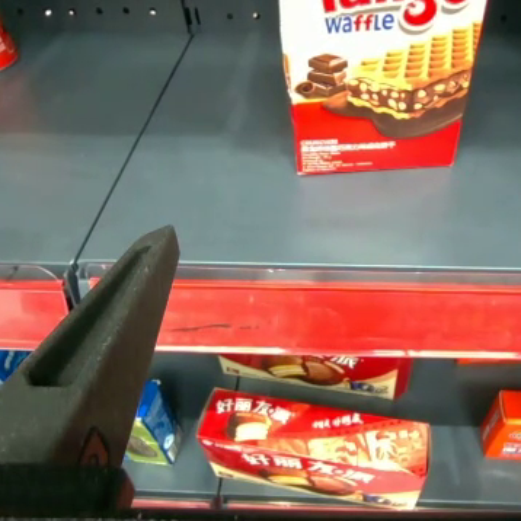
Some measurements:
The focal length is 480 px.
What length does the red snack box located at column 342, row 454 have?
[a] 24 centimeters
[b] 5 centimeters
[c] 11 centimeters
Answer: a
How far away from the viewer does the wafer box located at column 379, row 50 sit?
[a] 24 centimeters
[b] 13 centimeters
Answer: a
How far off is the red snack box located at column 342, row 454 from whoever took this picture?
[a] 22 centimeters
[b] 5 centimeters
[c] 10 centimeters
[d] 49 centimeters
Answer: d
